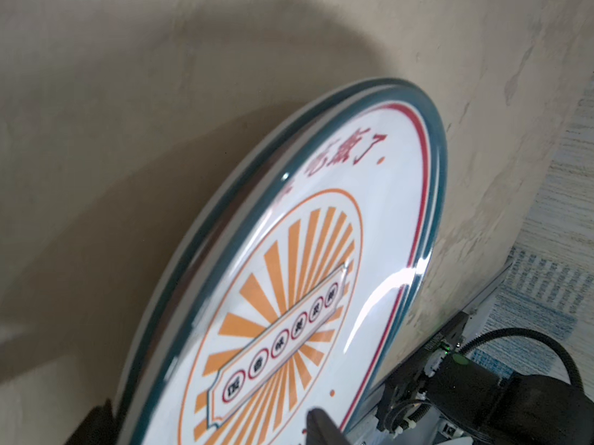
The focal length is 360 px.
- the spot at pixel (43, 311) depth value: 8.4 cm.
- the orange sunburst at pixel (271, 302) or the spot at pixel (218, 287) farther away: The orange sunburst at pixel (271, 302).
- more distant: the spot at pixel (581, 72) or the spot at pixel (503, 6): The spot at pixel (581, 72).
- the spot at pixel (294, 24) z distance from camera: 11.8 cm.
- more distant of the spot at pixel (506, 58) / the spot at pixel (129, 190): The spot at pixel (506, 58).
